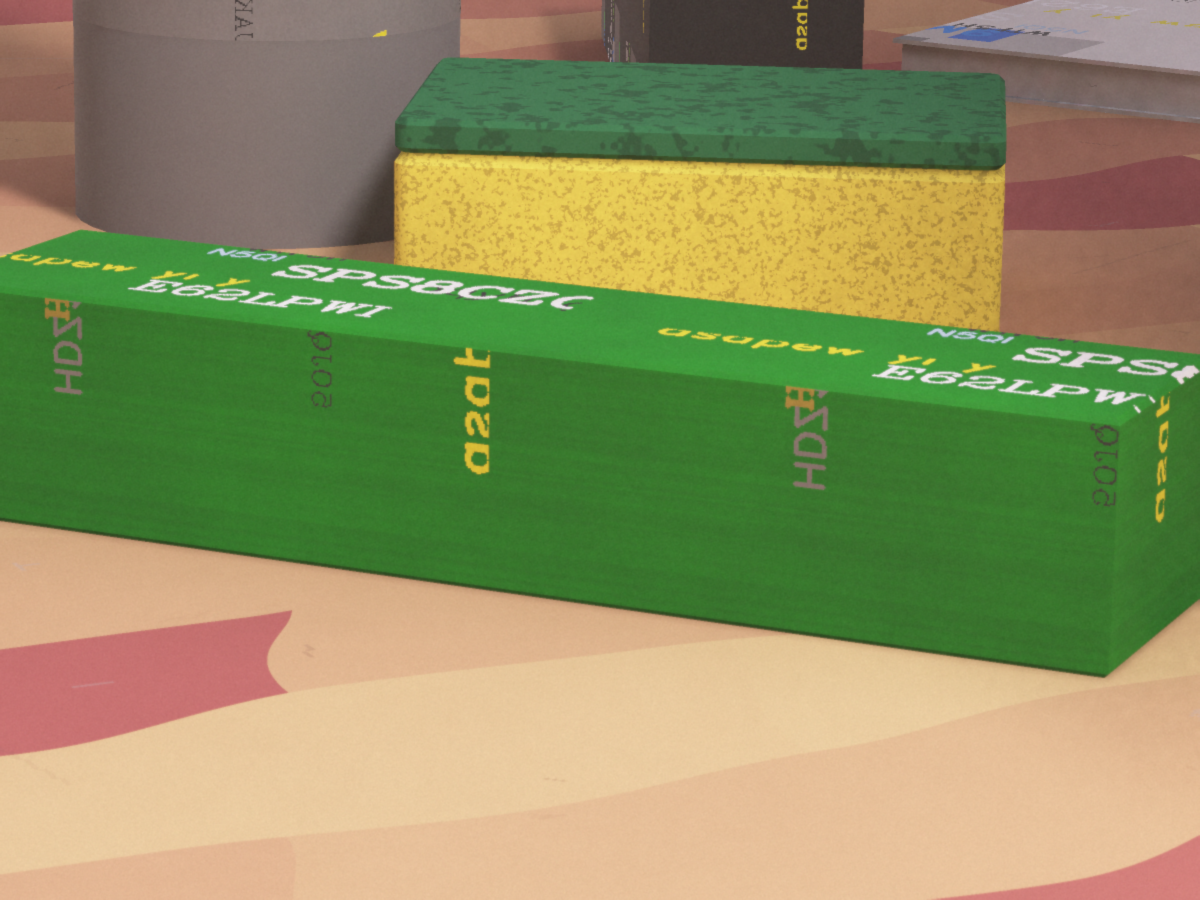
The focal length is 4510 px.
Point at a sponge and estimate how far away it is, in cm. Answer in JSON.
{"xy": [713, 183], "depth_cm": 78.3}
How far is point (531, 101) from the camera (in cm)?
80.4
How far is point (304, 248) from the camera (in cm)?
86.2
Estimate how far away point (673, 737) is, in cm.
57.1
